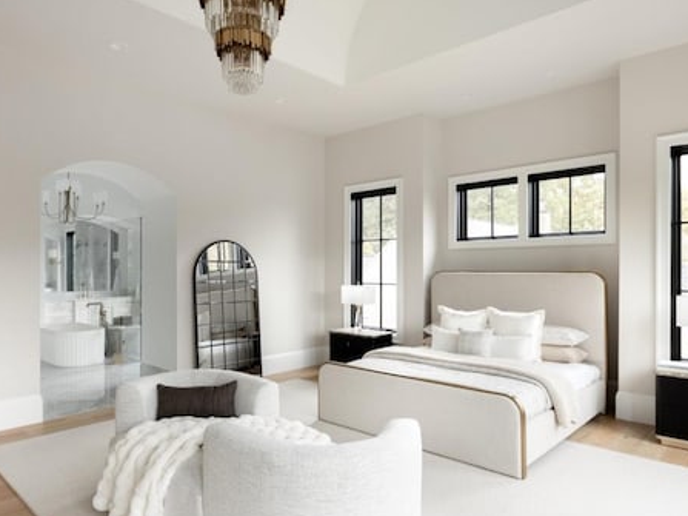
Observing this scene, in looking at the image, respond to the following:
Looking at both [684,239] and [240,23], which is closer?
[240,23]

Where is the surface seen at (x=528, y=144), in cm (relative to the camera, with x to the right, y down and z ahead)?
(194, -119, 530)

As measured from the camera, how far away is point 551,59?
14.3 ft

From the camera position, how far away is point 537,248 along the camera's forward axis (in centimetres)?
516

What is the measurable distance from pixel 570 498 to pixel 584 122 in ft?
11.7

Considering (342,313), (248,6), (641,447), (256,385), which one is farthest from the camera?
(342,313)

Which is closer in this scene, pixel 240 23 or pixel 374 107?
pixel 240 23

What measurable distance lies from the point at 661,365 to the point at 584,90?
105 inches

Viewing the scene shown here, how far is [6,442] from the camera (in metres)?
3.67

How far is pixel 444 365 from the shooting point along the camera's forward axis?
397 cm

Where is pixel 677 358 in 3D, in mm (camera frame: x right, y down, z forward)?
(2726, 821, 4079)

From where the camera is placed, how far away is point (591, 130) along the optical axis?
4.86 metres

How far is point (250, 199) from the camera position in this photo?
606 cm

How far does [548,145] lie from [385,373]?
9.95 feet

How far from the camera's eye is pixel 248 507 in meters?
1.87

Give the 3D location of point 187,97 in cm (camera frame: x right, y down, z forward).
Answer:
(-166, -169, 530)

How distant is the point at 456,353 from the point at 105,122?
3.93 metres

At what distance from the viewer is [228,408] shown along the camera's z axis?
114 inches

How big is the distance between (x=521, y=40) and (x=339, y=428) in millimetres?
3390

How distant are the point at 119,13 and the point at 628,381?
492 cm

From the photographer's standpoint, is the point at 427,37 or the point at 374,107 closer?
the point at 427,37

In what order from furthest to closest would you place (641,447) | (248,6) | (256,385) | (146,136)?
(146,136) → (641,447) → (256,385) → (248,6)

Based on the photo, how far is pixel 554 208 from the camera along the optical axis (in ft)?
16.9
